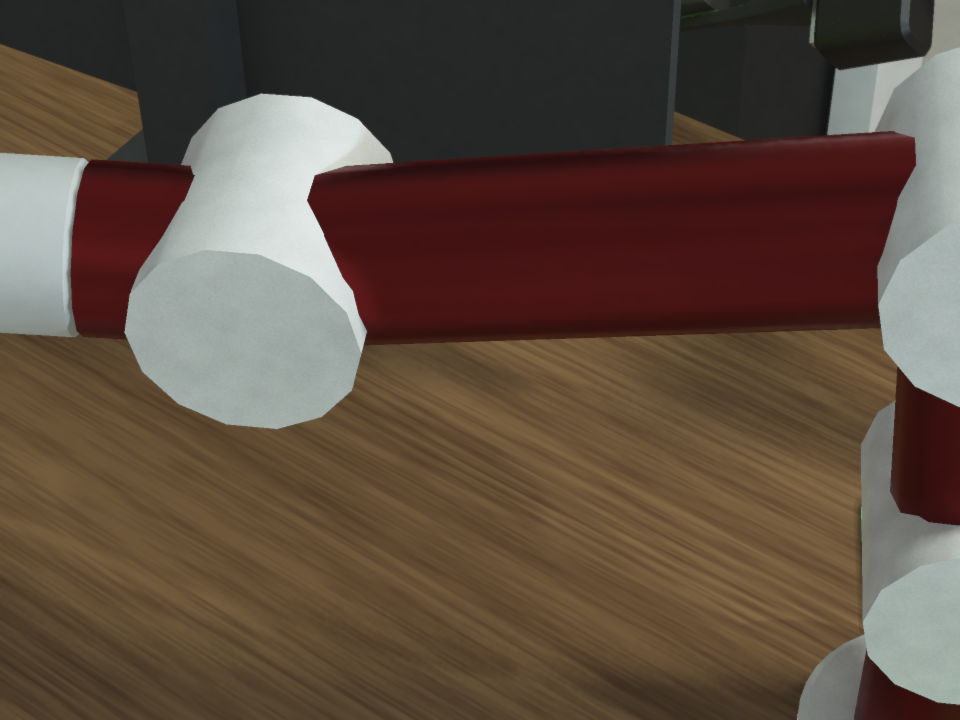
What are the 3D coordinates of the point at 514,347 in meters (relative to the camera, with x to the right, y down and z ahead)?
(0.019, -0.007, 1.113)

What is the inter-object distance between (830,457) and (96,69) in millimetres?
464

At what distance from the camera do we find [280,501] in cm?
102.9

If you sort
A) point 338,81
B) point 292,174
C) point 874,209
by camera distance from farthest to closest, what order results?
point 338,81
point 292,174
point 874,209

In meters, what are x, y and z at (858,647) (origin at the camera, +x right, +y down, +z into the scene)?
(0.171, 0.130, 0.907)

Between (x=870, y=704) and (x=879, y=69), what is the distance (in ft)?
5.729

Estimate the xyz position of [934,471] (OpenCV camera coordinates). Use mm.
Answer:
(166, 41, 734)

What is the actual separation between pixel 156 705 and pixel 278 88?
337 mm

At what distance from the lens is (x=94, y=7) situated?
1108mm

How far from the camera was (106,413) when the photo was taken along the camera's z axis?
107.8 cm

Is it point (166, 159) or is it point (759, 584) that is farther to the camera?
point (166, 159)

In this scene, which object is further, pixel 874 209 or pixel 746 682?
pixel 746 682

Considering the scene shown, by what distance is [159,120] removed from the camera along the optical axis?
109.5 cm

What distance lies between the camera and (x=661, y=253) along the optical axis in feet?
2.272

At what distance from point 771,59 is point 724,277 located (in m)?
1.754

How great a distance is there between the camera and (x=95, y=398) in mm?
1087

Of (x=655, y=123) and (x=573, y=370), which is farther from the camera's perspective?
(x=573, y=370)

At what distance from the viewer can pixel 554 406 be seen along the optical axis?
1.078 m

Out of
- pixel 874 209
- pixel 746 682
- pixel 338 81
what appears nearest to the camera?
pixel 874 209

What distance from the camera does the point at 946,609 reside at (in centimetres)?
75.3

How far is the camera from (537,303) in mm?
714

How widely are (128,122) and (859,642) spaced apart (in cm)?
60.5

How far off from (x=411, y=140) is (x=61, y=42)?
0.234 metres
